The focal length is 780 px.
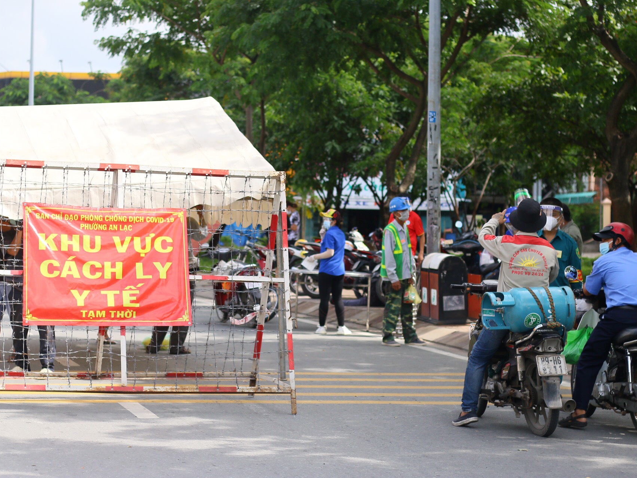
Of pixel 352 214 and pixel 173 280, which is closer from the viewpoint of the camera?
pixel 173 280

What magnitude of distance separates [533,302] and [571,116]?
533 inches

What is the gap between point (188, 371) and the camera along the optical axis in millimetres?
8039

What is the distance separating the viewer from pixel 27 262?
6190 mm

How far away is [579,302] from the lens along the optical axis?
6.59m

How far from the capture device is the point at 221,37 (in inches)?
633

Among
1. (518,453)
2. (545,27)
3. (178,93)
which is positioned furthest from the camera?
(178,93)

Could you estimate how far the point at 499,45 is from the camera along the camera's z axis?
19645 millimetres

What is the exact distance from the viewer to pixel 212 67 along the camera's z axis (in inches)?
808

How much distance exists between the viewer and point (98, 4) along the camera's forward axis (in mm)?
20754

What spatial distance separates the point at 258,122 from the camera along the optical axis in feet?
88.6

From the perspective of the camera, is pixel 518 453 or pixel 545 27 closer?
pixel 518 453

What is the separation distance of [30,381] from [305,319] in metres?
6.96

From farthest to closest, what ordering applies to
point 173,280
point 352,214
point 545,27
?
point 352,214, point 545,27, point 173,280

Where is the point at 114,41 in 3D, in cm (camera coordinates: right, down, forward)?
(-550, -533, 2103)

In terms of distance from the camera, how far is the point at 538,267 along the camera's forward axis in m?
5.92

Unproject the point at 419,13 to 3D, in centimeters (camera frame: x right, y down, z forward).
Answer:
(188, -418, 1441)

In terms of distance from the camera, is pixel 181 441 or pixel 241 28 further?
pixel 241 28

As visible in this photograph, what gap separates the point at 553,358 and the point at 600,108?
1235 centimetres

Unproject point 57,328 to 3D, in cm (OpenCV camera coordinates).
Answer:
(-397, 136, 1184)

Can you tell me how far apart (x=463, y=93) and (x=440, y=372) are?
13.3 meters

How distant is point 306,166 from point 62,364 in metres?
16.2

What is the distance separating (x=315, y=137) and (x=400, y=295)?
522 inches
